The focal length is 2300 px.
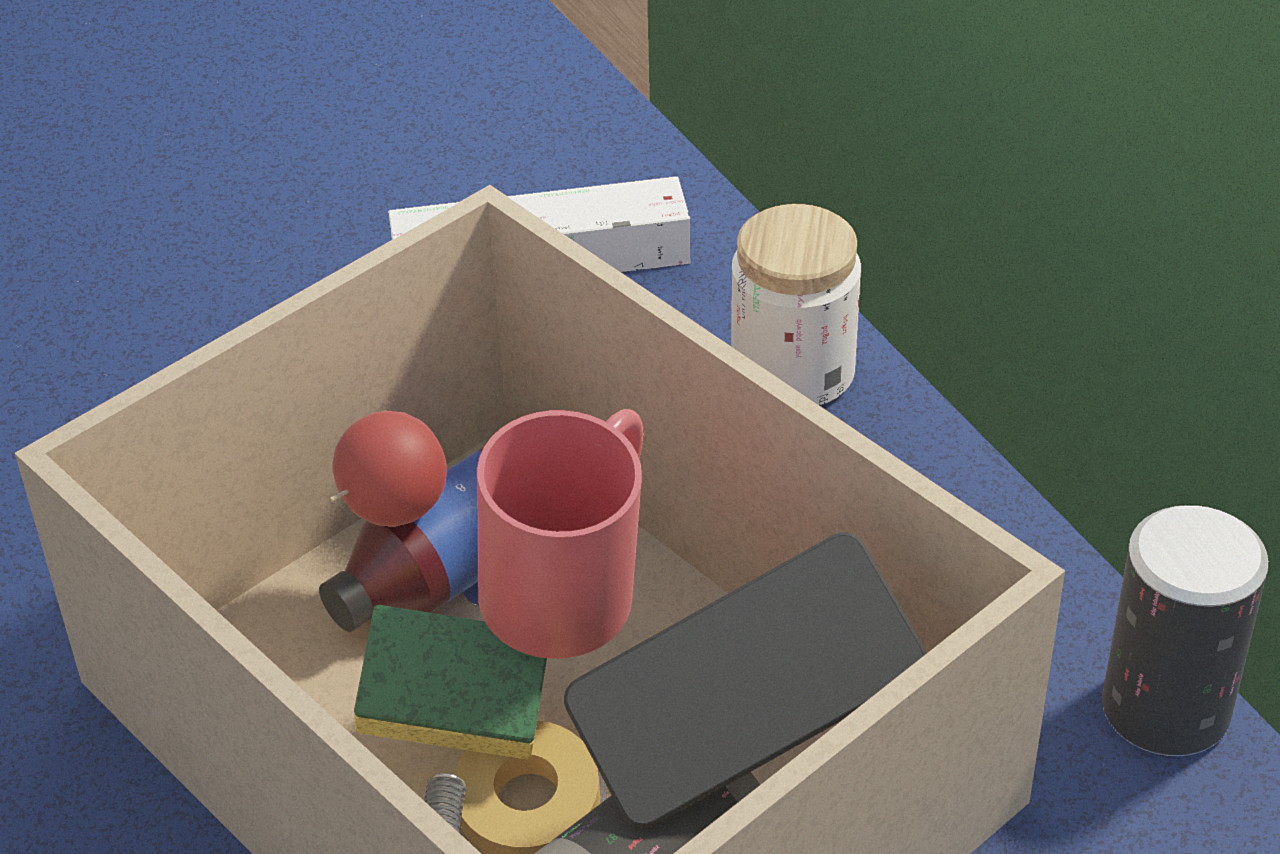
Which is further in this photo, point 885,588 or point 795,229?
point 795,229

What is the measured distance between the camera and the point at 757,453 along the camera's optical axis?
1.160m

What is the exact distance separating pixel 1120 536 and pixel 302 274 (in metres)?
0.763

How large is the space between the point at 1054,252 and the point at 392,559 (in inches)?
31.18

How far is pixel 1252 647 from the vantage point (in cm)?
177.0

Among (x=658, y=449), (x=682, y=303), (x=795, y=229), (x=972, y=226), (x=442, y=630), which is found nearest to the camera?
(x=442, y=630)

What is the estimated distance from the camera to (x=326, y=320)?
1197 mm

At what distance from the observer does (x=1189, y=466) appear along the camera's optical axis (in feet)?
5.765

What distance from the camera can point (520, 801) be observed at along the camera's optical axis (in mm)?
1154

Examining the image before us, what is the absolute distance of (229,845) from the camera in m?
1.142

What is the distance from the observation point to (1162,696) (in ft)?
3.728

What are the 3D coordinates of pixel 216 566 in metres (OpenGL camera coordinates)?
(-0.228, -0.075, -1.234)

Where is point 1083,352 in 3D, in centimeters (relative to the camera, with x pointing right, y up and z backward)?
(35.4, 5.9, -183.3)

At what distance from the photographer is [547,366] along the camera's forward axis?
128.0cm

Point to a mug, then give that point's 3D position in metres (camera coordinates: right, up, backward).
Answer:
(559, 492), at (-0.040, -0.033, -1.143)

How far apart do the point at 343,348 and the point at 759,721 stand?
321 millimetres

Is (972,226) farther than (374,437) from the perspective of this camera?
Yes

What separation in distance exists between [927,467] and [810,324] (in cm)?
10.8
